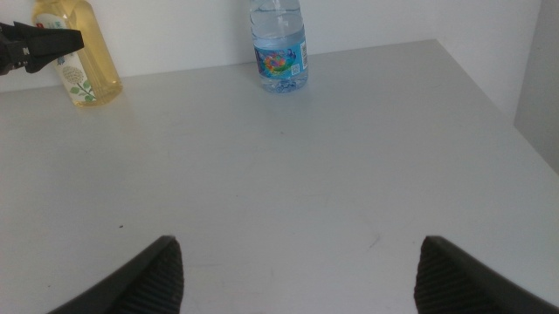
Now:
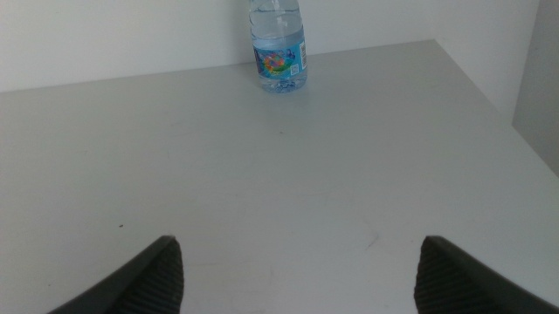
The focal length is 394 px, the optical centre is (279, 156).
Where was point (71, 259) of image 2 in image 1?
[71, 259]
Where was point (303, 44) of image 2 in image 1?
[304, 44]
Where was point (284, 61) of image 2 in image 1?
[285, 61]
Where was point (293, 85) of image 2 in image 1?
[293, 85]
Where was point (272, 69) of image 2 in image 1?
[273, 69]
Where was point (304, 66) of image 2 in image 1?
[305, 66]
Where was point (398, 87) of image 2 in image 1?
[399, 87]
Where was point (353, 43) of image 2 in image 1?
[354, 42]
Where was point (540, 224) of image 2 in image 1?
[542, 225]
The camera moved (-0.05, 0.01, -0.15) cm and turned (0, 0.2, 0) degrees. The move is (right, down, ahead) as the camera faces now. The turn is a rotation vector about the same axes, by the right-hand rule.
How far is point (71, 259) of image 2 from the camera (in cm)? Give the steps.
Match in image 1: (71, 259)
Lens distortion: small
With the camera's turn undone = (71, 259) rotated by (0, -0.2, 0) degrees = (69, 259)
Shift in x = 69 − 71 = -2 px, too small to triangulate
Depth by eye ≈ 32.2 cm
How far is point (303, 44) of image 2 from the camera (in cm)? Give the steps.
Match in image 1: (304, 44)
Lens distortion: small
With the camera's turn undone = (304, 44) rotated by (0, -0.2, 0) degrees = (303, 44)
Shift in x = 303 − 303 = 0 px, too small to triangulate
Depth by eye ≈ 50.2 cm
